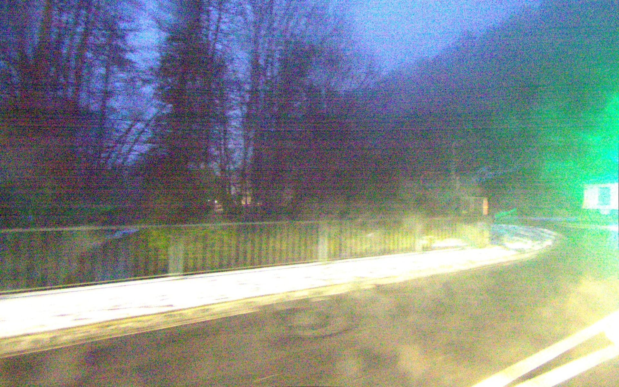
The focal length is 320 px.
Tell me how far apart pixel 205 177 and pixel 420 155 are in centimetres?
1279

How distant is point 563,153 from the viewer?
166 ft

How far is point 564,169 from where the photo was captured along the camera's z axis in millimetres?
49200

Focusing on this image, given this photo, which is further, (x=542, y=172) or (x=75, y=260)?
(x=542, y=172)

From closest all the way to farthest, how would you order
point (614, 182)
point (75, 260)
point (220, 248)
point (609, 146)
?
1. point (220, 248)
2. point (75, 260)
3. point (614, 182)
4. point (609, 146)

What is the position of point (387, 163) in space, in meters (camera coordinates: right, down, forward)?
(5.43, -2.23, 22.70)

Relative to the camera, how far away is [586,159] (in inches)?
1893

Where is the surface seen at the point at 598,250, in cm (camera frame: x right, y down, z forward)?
(868, 159, 962)

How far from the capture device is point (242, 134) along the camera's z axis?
17764 mm

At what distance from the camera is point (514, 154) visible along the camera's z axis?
176ft

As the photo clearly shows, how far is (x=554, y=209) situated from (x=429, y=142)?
38.3 metres

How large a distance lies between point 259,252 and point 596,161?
53098mm

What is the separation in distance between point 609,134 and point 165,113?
59356mm

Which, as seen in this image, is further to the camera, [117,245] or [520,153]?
[520,153]

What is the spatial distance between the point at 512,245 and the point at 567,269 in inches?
123

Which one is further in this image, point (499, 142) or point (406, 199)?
point (499, 142)

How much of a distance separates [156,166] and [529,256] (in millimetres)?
15989

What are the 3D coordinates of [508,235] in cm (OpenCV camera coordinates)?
(718, 138, 1157)

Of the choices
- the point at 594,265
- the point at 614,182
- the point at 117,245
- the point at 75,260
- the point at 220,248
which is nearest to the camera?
the point at 117,245

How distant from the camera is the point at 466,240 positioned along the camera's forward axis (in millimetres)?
10459

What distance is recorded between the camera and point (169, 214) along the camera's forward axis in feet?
37.6

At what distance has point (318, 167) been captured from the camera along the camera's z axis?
14719mm

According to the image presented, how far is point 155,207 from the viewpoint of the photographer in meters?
11.3
